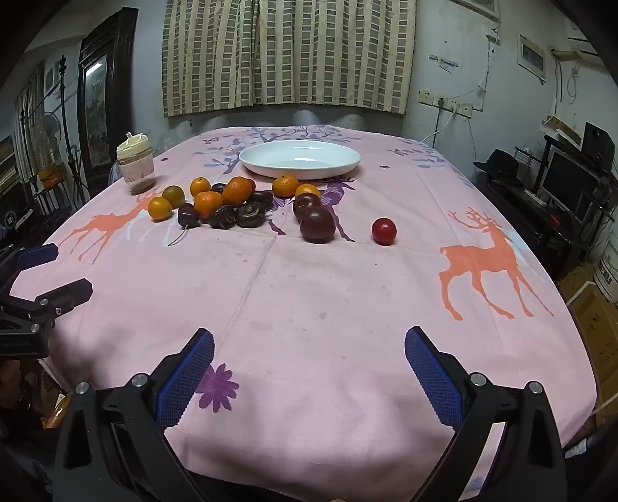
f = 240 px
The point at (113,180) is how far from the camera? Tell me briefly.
Close to 36.9 inches.

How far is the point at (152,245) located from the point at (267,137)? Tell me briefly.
Best guess: 22.1 inches.

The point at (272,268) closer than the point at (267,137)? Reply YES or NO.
YES.

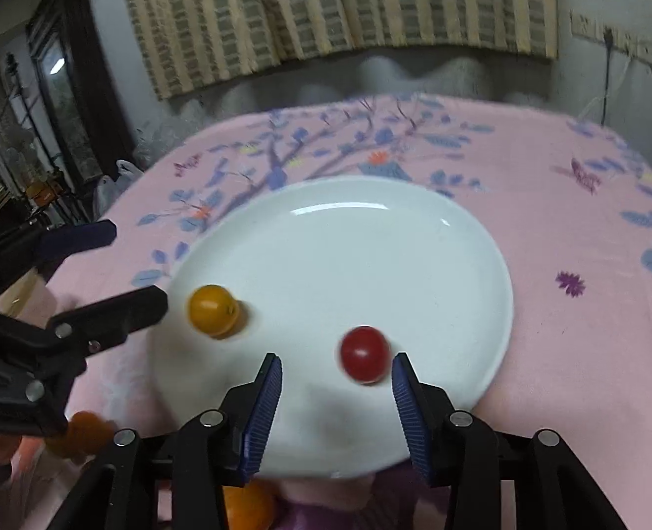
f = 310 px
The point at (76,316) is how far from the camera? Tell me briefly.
Close to 3.2 inches.

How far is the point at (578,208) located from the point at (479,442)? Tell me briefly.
Best guess: 11.7 inches.

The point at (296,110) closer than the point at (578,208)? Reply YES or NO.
NO.

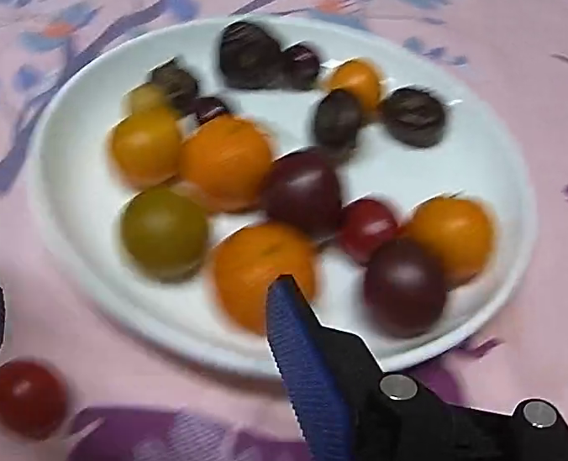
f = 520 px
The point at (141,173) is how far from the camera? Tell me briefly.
Close to 9.3 inches.

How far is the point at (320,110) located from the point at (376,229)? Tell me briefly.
Best guess: 3.4 inches.

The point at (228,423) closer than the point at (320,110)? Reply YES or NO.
YES.

